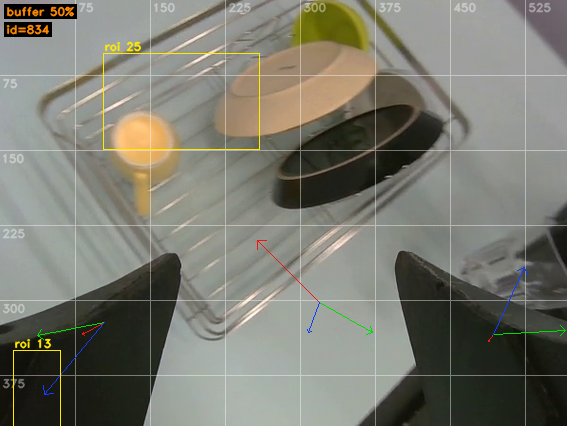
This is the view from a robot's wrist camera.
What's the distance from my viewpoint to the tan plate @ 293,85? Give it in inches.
14.7in
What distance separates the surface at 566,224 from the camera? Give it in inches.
13.4in
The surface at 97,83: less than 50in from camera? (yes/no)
yes
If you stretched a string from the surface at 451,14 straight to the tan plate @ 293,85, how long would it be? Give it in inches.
17.0in
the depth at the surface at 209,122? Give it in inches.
20.2in
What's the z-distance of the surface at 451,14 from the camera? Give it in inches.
24.7in
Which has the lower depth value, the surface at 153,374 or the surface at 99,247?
the surface at 153,374
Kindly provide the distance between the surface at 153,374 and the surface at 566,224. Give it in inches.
15.0in
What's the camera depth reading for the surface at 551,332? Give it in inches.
2.7in
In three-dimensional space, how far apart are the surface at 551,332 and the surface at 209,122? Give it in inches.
19.4in
